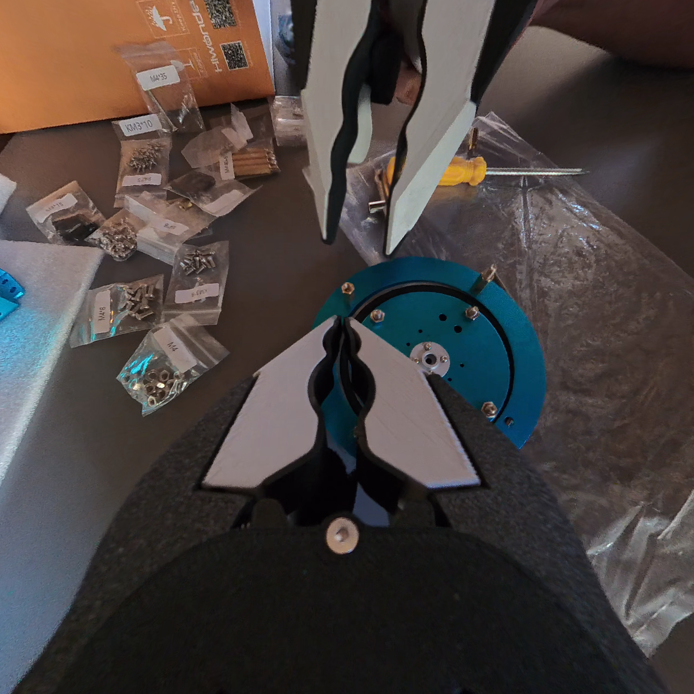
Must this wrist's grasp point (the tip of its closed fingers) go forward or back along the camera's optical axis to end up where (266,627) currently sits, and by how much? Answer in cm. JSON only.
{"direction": "back", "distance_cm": 11.1}

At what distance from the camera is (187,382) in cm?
17.2

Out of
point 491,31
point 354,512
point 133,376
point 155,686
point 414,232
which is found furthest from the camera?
point 414,232

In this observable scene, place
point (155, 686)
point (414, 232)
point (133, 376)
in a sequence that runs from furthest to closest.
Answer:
point (414, 232)
point (133, 376)
point (155, 686)

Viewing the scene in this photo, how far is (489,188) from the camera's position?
21.6 cm

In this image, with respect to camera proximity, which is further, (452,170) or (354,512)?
(452,170)

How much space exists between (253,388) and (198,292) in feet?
0.446

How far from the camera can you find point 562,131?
0.761 feet

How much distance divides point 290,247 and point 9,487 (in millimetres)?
211

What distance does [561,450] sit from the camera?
0.512ft

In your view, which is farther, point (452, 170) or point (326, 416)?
point (452, 170)

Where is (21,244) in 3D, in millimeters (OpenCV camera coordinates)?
(-233, -73, 208)

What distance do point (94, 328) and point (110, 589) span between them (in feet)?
0.632

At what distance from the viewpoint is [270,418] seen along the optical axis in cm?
8.0

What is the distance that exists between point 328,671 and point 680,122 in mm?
397

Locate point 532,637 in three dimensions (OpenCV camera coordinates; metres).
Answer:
(0.026, 0.041, 0.041)

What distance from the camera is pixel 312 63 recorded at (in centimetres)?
12.4

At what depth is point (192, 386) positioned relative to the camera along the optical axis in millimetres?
175

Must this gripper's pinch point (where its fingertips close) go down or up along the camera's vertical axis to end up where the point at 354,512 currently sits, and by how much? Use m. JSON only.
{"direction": "down", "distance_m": 0.100}

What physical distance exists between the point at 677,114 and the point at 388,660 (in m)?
0.398

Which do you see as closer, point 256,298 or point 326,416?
point 326,416

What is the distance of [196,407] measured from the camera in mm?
171

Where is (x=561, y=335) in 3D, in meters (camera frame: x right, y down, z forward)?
(0.130, -0.007, 0.177)

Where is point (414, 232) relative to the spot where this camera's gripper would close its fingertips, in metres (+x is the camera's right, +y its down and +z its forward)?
(0.047, -0.066, 0.052)

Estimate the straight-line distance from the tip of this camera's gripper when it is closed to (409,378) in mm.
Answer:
67

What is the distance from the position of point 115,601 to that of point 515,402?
152 millimetres

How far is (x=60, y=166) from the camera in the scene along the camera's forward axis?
9.38 inches
